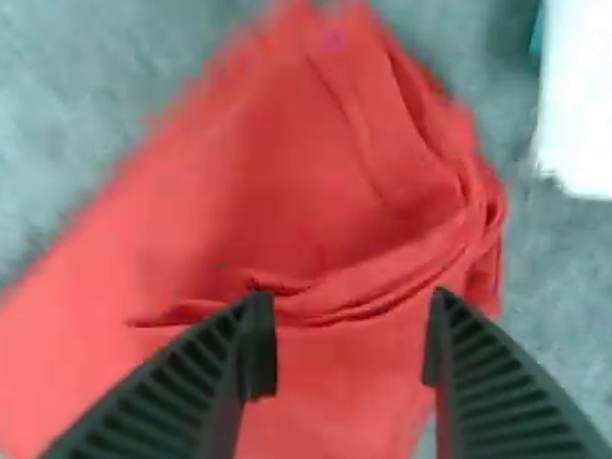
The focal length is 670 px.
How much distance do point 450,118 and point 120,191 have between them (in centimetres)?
10.5

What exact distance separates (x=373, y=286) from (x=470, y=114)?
64mm

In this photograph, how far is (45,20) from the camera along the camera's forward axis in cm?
21.1

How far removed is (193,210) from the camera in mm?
211

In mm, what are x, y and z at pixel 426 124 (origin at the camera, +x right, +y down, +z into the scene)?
(36, -32, 201)

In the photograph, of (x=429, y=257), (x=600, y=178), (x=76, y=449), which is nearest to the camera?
(x=76, y=449)

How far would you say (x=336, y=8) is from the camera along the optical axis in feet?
0.668

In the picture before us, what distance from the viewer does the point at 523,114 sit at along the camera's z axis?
20.5 centimetres

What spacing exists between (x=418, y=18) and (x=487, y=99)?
33mm

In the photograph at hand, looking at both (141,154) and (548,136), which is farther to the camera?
(141,154)

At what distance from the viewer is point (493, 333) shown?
0.112 metres

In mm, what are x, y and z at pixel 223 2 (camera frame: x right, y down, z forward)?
(-26, -70, 206)

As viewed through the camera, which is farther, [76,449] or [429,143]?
[429,143]

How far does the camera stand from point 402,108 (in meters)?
0.200

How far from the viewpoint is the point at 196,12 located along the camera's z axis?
0.207 metres

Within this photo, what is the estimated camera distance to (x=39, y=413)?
0.218 metres

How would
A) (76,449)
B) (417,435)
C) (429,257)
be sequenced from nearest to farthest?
1. (76,449)
2. (429,257)
3. (417,435)

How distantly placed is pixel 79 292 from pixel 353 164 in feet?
0.312

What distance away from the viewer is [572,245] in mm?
210

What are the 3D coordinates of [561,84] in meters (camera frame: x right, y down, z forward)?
(0.059, -0.034, 0.154)

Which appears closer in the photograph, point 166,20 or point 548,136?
point 548,136

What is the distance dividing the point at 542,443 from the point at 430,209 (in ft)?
0.361

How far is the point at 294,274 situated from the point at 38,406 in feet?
0.303
